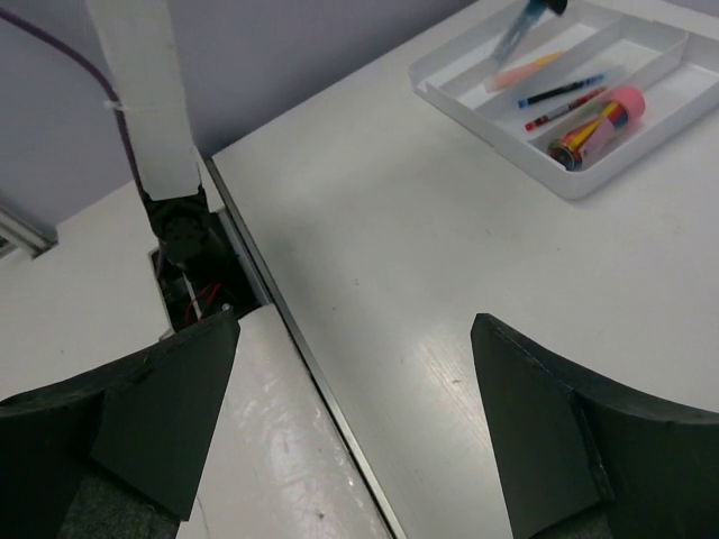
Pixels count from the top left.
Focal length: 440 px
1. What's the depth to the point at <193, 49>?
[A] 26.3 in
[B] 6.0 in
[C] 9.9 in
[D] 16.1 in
[A] 26.3 in
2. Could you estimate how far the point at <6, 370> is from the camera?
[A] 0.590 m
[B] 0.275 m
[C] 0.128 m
[A] 0.590 m
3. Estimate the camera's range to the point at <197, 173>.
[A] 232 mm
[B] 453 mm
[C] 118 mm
[B] 453 mm
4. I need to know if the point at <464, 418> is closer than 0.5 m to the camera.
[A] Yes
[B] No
[A] Yes
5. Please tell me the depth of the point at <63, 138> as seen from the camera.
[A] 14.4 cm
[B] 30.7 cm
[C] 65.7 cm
[C] 65.7 cm
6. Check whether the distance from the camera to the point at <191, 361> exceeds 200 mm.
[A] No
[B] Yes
[A] No
